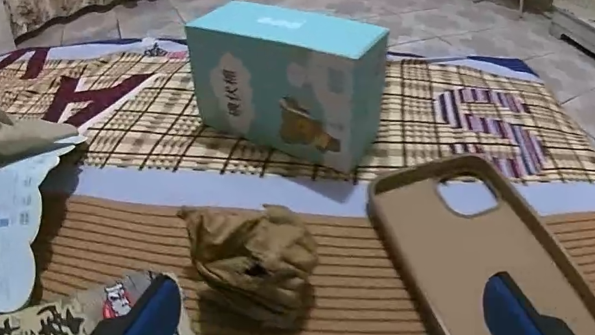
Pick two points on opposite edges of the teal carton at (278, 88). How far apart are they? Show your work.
Actual span ≈ 8.0 cm
Edge pixels: (266, 146), (296, 10)
Span in pixels = √((296 - 266)² + (146 - 10)²) = 139 px
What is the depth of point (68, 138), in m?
0.196
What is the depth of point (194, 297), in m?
0.154
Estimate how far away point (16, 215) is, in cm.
14.5
